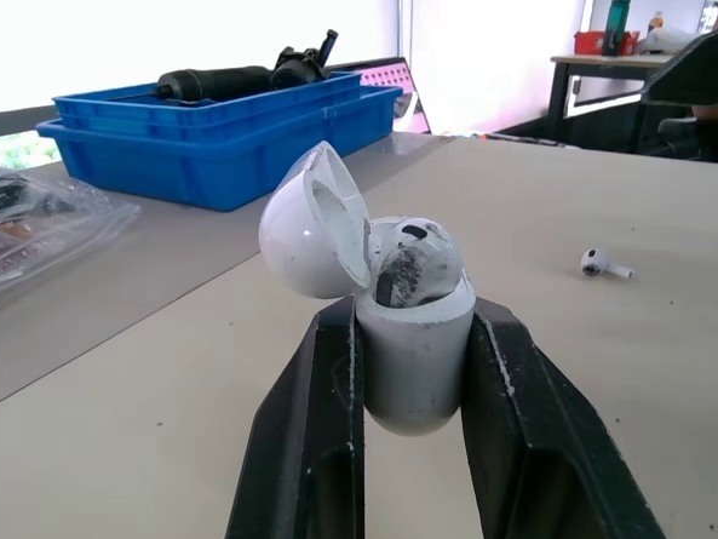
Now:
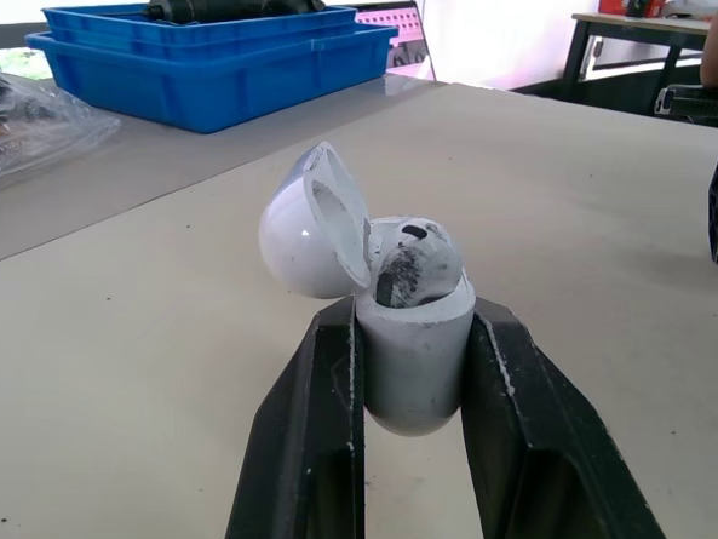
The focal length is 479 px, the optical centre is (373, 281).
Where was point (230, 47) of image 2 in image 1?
[247, 124]
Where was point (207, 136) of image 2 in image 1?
[228, 213]
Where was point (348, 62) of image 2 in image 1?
[357, 125]
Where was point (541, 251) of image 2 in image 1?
[616, 324]
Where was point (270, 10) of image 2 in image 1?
[279, 81]
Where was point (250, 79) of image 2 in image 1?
[267, 153]
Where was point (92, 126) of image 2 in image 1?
[112, 215]
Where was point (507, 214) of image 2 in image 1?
[566, 283]
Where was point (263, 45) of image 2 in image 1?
[278, 118]
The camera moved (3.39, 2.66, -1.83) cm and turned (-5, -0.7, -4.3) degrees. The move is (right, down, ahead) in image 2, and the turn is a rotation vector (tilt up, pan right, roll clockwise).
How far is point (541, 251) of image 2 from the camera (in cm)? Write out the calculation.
Same point in image 1: (616, 324)
Lens distortion: small
Without the rotation = (616, 324) rotated by (5, 0.7, 4.3) degrees = (620, 301)
Disparity in x = 620 - 541 = 79 px
Pixels from centre = 620 - 373 = 247 px
Depth = (focal length * move right - pixels from centre * move ahead) / disparity = (479 * 3.39 - 247 * (-1.83)) / 79 = (1623.81 - (-452.01)) / 79 = 2075.82 / 79 = 26.3 cm
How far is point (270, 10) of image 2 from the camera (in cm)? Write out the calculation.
Same point in image 1: (279, 81)
Lens distortion: small
Without the rotation = (279, 81) rotated by (5, 0.7, 4.3) degrees = (299, 24)
Disparity in x = 299 - 270 = 29 px
Pixels from centre = 299 - 373 = -74 px
Depth = (focal length * move right - pixels from centre * move ahead) / disparity = (479 * 3.39 - (-74) * (-1.83)) / 29 = (1623.81 - 135.42) / 29 = 1488.39 / 29 = 51.3 cm
